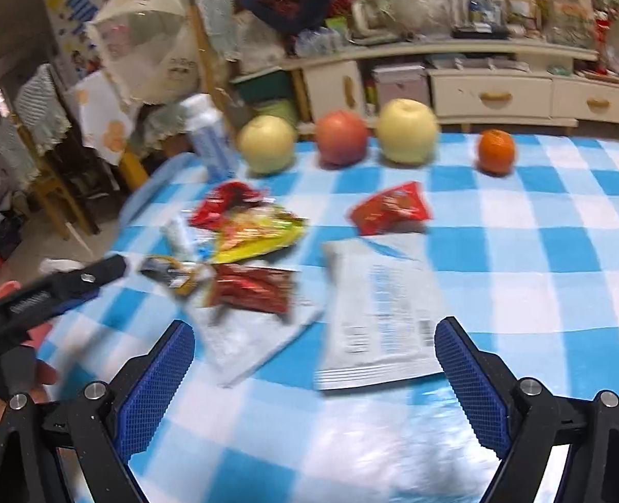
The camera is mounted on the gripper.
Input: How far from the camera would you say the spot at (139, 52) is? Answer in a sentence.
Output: That's 108.0 cm.
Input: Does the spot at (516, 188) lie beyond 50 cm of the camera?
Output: no
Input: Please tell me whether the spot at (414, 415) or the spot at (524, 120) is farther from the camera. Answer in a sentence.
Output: The spot at (524, 120) sits farther back.
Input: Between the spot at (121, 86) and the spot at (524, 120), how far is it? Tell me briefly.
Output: About 172.7 cm.
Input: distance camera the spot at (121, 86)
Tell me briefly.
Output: Roughly 101.2 cm from the viewpoint.
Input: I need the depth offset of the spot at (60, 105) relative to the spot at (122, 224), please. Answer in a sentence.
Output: I'd say 42.6 cm.
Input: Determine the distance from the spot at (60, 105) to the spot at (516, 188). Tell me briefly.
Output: ~150.5 cm
